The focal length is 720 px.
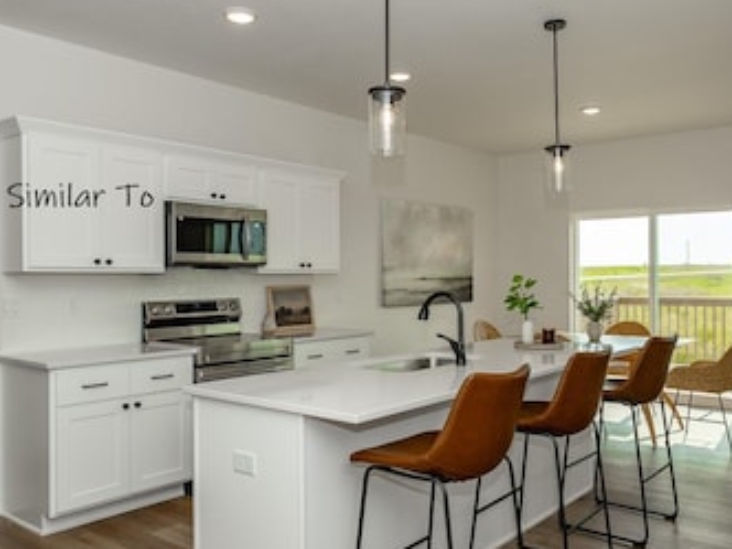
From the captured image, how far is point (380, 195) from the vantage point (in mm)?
6583

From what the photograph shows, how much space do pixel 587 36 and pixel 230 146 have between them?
2.61 meters

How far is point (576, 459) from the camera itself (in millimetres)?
4035

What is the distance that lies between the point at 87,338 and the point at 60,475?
101cm

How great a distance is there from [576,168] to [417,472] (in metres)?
5.76

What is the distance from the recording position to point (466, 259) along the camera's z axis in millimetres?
7546

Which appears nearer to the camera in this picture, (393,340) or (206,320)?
(206,320)

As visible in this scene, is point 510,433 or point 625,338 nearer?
point 510,433

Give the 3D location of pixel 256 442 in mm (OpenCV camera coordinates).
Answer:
(-378, 589, 2543)

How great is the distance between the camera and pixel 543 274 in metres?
7.73

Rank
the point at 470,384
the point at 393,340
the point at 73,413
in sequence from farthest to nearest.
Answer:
the point at 393,340 > the point at 73,413 > the point at 470,384

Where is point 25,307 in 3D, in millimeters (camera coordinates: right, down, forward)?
(-1915, 190, 4190)

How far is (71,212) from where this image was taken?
13.5ft

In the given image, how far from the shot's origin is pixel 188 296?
503 cm

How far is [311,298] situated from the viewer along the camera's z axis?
5.87m

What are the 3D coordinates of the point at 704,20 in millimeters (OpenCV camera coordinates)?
(1832, -1369, 3803)

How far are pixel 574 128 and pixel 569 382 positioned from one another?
432 cm

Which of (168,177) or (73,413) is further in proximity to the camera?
(168,177)

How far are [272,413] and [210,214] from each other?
2504 mm

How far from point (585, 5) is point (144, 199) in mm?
2757

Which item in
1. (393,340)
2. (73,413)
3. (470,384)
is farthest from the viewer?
(393,340)

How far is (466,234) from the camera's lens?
754 cm

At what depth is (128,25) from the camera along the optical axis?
4.05 metres
